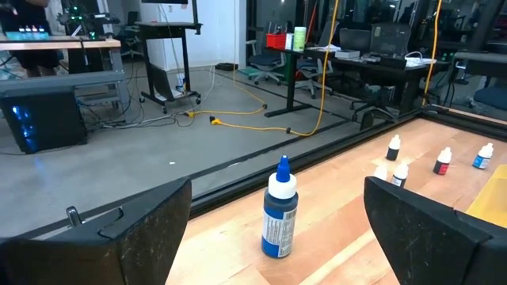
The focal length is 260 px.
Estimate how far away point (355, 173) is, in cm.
43.8
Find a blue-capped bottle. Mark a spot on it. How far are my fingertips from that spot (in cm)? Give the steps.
Where the fingertips would meet: pixel (279, 190), depth ≈ 11.0 cm
Blue-capped bottle: pixel (280, 195), depth ≈ 24.4 cm
Ahead = object depth - fingertip depth = 24.4 - 11.0 = 13.4 cm
Right of the fingertips ≈ 1.4 cm
Down from the fingertips ≈ 2.8 cm
Straight-line distance = √(ahead² + right² + down²) = √(13.4² + 1.4² + 2.8²) = 13.8 cm
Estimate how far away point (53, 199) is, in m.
1.56
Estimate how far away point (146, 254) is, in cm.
7.1
